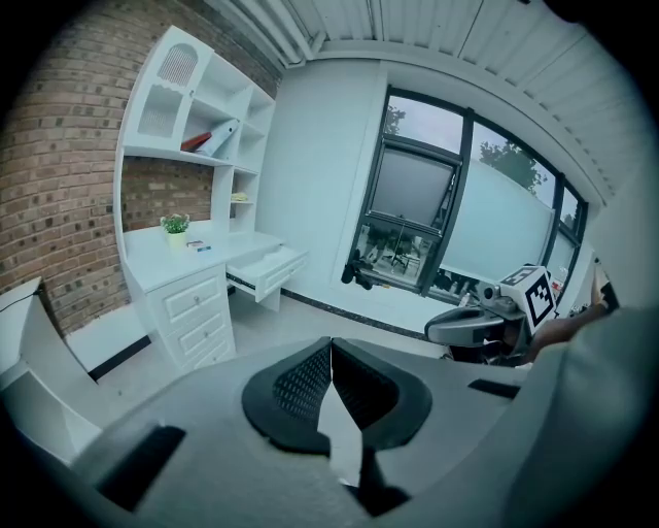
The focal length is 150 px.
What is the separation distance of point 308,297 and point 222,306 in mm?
1041

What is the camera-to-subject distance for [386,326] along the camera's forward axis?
1.639m

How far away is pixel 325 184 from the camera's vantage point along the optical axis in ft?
4.325

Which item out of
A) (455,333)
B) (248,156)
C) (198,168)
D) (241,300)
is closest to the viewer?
(455,333)

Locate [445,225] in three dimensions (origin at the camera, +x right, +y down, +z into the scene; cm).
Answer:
(121.1, -37.9, 138.7)

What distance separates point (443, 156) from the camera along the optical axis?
3.939 feet

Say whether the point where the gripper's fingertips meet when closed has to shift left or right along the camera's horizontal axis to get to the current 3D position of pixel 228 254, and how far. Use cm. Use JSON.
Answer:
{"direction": "left", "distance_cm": 55.1}

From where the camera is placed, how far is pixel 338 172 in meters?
1.271

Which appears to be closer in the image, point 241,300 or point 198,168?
point 198,168

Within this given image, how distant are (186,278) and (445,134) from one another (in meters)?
2.351

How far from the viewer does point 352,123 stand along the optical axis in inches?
43.71

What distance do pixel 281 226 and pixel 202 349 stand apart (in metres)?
1.224

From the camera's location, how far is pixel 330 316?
1673 mm

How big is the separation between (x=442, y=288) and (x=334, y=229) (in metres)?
1.438

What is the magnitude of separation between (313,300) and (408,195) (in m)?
1.547

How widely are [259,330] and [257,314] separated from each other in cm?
22.4

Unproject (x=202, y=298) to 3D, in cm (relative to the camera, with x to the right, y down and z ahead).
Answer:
(-59.1, 17.2, 59.8)

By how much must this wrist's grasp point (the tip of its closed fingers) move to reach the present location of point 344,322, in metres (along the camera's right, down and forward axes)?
(0.156, 0.607, 1.514)

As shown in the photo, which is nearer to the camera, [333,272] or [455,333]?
[455,333]

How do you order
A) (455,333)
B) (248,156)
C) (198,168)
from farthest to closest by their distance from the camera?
(248,156), (198,168), (455,333)

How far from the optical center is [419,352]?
137.6cm

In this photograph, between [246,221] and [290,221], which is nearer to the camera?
[246,221]

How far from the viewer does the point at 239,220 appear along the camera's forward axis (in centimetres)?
130.6

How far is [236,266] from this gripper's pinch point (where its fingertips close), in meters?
0.878

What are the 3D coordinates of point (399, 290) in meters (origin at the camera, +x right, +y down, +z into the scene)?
(0.751, 0.310, 1.583)

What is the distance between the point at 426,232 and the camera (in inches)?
57.93

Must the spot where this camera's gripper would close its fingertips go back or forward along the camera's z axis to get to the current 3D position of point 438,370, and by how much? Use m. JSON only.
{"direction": "back", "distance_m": 0.061}
